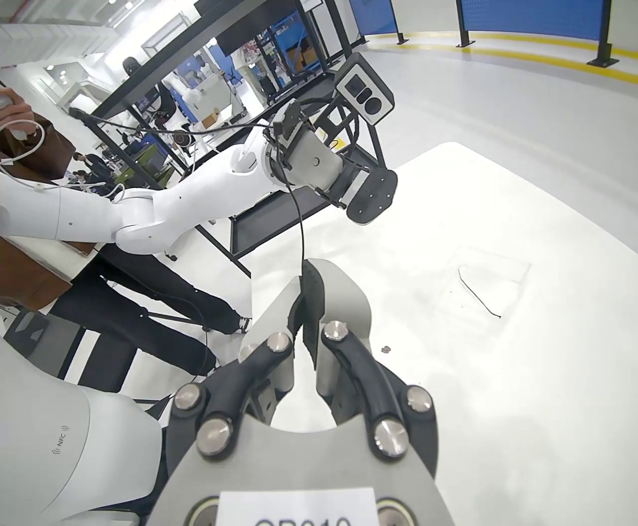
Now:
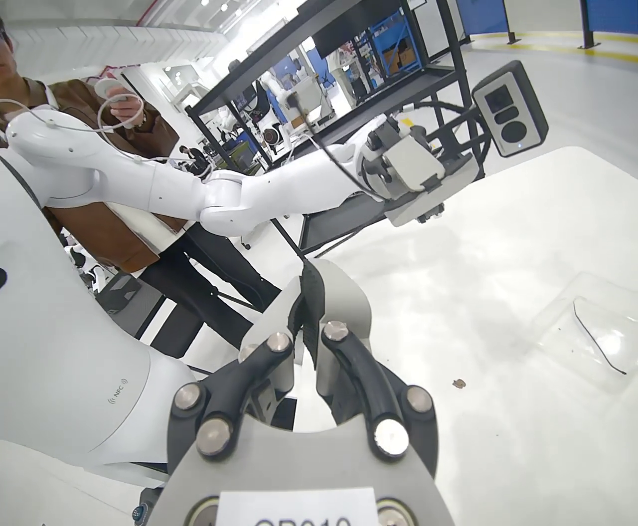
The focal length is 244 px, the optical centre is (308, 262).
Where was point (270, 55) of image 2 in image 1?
[174, 57]
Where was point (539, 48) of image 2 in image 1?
[424, 48]
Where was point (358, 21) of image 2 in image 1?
[261, 21]
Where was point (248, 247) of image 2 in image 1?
[174, 258]
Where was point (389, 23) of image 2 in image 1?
[289, 22]
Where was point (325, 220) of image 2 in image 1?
[254, 221]
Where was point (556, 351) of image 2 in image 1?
[450, 307]
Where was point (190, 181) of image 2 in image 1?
[101, 203]
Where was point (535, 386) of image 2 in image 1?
[439, 337]
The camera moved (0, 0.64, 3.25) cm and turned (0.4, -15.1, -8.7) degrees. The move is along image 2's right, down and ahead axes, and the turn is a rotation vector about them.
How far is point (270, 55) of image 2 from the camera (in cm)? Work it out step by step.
In image 1: (174, 57)
Lens distortion: too large to triangulate
Depth by eye ≈ 66.7 cm
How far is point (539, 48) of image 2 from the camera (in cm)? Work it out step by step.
In image 1: (424, 48)
Lens distortion: too large to triangulate
Depth by eye ≈ 195.8 cm
